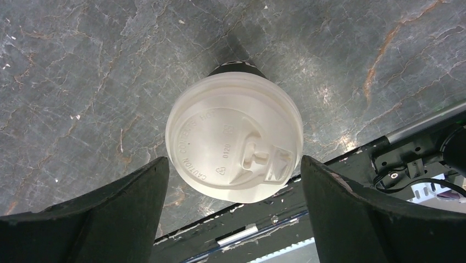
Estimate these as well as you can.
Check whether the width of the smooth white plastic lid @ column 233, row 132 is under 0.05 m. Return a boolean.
false

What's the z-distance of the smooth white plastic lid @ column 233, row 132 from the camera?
0.141 m

